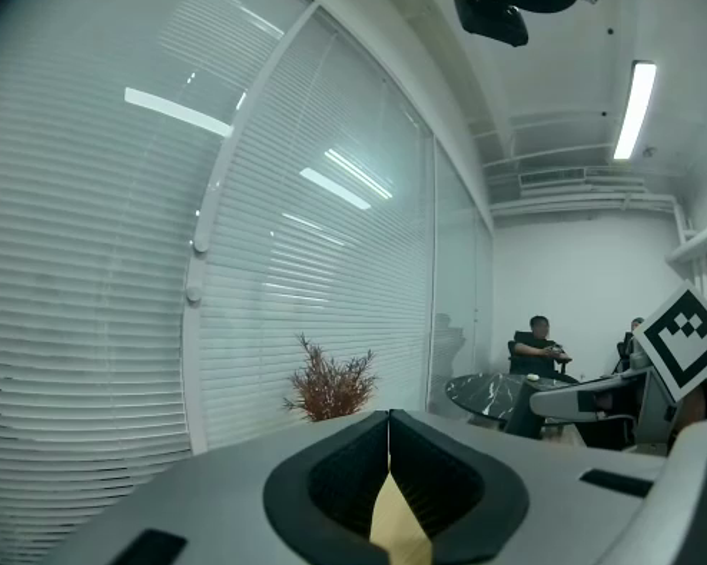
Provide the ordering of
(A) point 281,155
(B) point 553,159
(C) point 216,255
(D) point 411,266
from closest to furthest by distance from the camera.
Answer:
(C) point 216,255
(A) point 281,155
(D) point 411,266
(B) point 553,159

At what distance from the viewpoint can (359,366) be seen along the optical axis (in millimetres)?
495

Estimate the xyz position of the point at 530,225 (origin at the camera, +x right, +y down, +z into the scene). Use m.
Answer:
(2.558, -0.914, 2.513)

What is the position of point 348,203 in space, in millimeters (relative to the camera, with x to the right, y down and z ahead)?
(-22, -278, 750)

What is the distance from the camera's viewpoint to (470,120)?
2105 millimetres

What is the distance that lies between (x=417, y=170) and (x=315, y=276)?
933 millimetres

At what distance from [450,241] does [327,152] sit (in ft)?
3.53

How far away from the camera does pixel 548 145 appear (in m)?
1.92

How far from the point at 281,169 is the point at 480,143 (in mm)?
3067

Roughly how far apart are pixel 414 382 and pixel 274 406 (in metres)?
0.76

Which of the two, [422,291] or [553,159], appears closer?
[422,291]

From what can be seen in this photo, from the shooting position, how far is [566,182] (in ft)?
5.98

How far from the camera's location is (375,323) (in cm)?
82.1

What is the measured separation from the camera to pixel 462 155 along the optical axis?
1806 millimetres

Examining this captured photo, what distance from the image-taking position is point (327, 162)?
0.69 meters

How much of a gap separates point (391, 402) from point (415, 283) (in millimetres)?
584

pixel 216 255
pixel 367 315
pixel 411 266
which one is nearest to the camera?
pixel 216 255

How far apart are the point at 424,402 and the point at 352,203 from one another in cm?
108.5

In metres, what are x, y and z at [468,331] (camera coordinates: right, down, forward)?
(1.008, 0.425, 1.691)

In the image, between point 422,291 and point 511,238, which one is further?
point 511,238

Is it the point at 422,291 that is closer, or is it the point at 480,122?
the point at 422,291

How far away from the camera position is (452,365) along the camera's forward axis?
1400 mm

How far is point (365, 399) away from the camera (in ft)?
1.55
